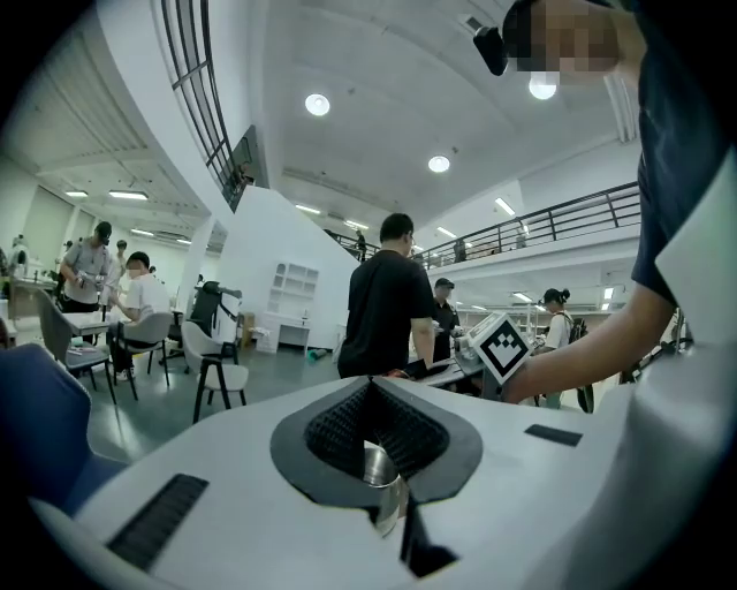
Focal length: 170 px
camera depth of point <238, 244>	370.3cm.
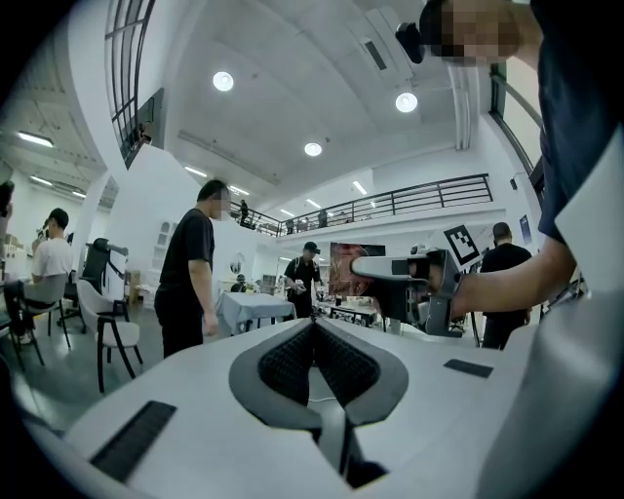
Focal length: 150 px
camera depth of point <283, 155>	624.1cm.
